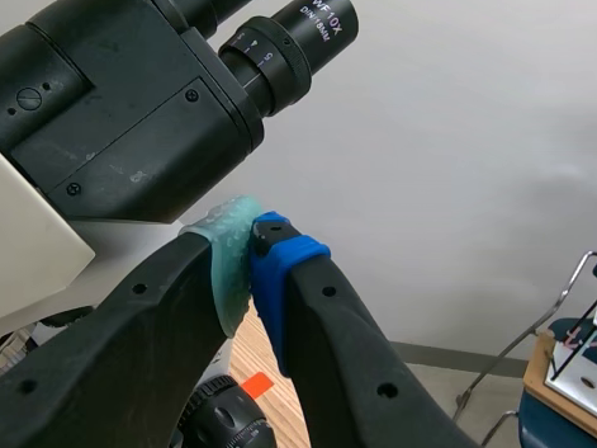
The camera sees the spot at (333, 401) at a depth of 0.072 m.
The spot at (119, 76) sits 0.156 m from the camera.
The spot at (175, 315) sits 0.092 m from the camera.
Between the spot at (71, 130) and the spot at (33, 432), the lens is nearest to the spot at (33, 432).
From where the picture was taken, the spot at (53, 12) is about 0.155 m away.
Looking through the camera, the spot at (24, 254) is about 0.138 m away.
